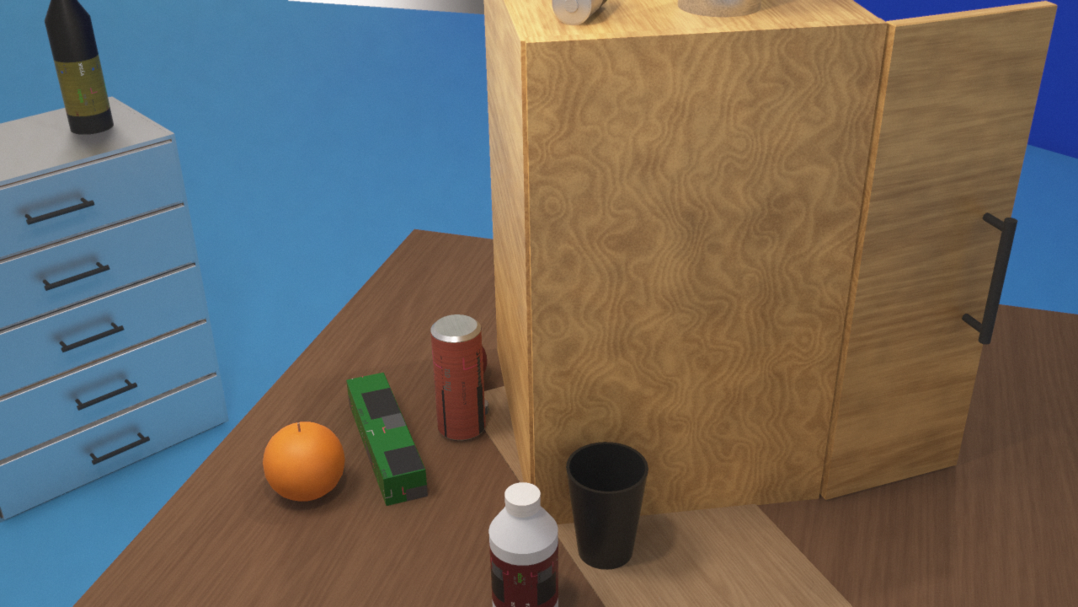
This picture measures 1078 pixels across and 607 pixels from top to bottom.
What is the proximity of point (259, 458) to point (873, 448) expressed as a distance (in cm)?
64.1

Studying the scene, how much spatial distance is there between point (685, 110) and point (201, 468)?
64.7 centimetres

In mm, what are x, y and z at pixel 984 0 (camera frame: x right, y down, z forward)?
(1634, -1110, 4073)

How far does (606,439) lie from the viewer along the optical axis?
105.1cm

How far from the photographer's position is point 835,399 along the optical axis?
106.7 cm

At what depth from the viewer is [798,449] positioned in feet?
3.58

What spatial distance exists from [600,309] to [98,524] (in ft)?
5.85

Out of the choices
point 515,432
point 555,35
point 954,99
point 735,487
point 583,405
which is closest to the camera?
point 555,35

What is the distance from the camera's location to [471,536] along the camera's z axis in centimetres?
108.5

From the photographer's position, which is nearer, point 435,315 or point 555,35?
point 555,35

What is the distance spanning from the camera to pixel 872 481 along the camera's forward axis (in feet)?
3.71

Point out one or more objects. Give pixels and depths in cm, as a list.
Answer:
- can [458,377]: 116.7 cm
- cup [606,511]: 99.3 cm

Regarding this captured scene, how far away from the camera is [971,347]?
3.566 feet

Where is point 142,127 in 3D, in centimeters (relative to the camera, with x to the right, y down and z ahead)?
(-84.2, -37.3, 236.2)

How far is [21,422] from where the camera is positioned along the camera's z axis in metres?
2.33

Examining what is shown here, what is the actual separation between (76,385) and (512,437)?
1506 mm

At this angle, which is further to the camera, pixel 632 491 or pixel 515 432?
pixel 515 432

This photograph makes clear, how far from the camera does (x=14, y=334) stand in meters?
2.25
